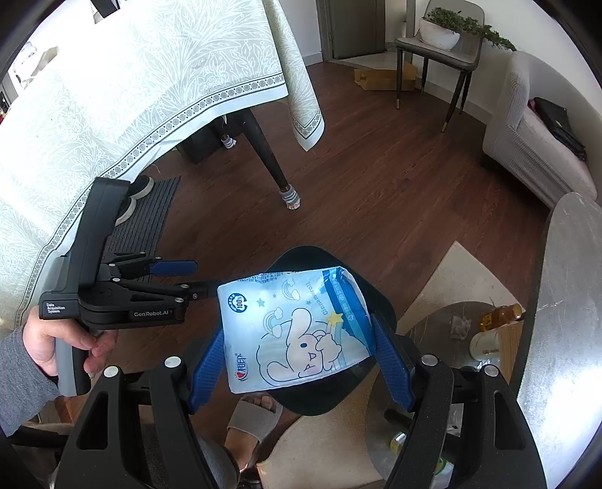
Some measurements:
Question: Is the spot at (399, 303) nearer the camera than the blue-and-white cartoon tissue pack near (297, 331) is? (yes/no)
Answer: no

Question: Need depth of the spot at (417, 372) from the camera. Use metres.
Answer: about 0.070m

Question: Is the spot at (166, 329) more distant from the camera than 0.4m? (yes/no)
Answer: yes

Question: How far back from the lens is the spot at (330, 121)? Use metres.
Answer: about 1.010m

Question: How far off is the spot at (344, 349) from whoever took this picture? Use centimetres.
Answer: about 10.1cm

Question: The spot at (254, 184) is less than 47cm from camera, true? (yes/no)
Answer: no

